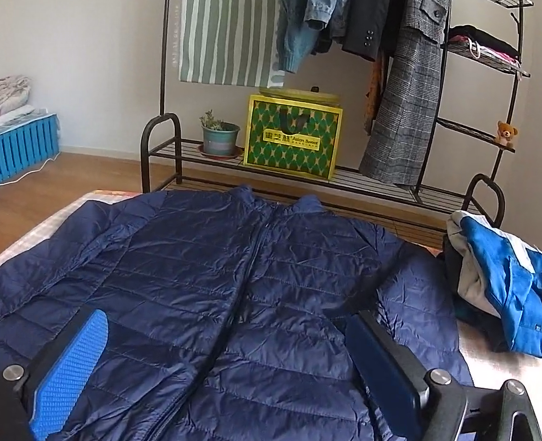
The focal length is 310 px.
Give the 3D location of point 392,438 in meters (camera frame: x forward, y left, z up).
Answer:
(0.235, -0.132, -0.214)

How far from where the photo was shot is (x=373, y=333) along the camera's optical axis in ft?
0.312

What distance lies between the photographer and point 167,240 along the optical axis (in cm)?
51.7

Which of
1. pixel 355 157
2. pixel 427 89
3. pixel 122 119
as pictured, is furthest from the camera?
pixel 122 119

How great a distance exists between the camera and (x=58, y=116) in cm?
161.5

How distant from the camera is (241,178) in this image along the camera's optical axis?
158.3cm

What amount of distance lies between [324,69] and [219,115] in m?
0.599

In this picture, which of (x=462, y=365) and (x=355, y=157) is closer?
(x=462, y=365)

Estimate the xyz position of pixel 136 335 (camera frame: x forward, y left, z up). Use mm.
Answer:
(330, 159, -142)

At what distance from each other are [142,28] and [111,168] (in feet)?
2.692

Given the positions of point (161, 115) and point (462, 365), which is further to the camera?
point (161, 115)

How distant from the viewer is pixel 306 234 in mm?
580

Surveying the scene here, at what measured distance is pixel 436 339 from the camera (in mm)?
372

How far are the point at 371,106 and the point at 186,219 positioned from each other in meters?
0.740

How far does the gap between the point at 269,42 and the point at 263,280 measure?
34.55 inches

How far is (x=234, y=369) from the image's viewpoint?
30.3cm

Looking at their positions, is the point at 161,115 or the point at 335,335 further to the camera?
the point at 161,115

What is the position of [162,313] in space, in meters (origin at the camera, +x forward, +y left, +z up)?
(0.370, 0.138, -0.122)

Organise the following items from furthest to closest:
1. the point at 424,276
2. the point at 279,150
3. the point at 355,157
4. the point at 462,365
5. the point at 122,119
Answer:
the point at 122,119 → the point at 355,157 → the point at 279,150 → the point at 424,276 → the point at 462,365

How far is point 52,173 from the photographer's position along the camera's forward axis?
4.707ft

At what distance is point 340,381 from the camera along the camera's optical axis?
1.000ft

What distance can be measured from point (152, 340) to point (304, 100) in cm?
96.2

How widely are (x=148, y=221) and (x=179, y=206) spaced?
83 millimetres
